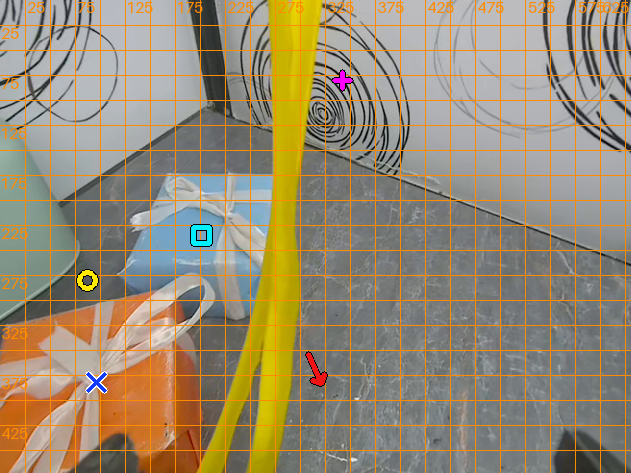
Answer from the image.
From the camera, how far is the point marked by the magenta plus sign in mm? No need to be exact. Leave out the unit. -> 648
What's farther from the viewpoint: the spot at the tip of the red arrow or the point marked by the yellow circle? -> point marked by the yellow circle
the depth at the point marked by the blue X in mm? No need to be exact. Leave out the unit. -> 347
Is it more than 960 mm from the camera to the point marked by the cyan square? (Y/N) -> N
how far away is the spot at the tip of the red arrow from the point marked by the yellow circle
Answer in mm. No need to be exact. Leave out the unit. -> 286
